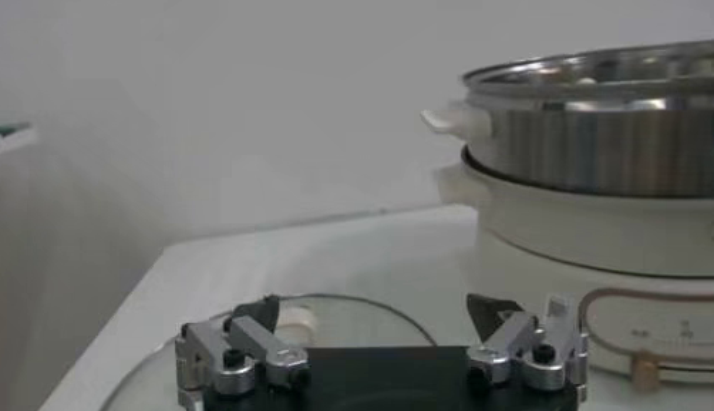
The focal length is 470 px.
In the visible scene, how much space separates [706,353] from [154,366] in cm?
44.3

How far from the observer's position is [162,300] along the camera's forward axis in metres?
0.56

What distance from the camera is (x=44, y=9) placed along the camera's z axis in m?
0.61

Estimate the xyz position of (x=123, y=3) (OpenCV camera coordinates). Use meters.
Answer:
(-0.317, -0.273, 0.616)

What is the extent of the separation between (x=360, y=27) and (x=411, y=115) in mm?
145

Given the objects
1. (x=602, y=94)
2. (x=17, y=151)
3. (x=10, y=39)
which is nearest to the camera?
(x=602, y=94)

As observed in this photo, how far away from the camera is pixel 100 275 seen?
74.3 cm

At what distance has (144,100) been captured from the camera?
2.162 ft

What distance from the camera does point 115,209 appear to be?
2.327 feet

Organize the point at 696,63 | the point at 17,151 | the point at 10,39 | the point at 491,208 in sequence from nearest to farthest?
1. the point at 491,208
2. the point at 696,63
3. the point at 10,39
4. the point at 17,151

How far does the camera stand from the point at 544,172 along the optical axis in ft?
1.08

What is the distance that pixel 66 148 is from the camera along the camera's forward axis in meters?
0.67

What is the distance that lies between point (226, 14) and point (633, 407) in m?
0.62

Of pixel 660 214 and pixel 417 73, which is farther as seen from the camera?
pixel 417 73

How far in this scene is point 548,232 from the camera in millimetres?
343

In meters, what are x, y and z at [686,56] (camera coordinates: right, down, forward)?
(0.333, -0.151, 0.469)

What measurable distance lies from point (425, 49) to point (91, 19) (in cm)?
46.2

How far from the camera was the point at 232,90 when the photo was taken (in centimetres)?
66.2

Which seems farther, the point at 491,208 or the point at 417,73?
the point at 417,73

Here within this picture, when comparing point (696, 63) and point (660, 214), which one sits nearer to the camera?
point (660, 214)

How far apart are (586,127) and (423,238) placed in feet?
1.17

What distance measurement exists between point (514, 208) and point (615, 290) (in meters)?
0.09

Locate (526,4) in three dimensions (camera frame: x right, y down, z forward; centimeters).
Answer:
(23.7, -28.0, 64.6)
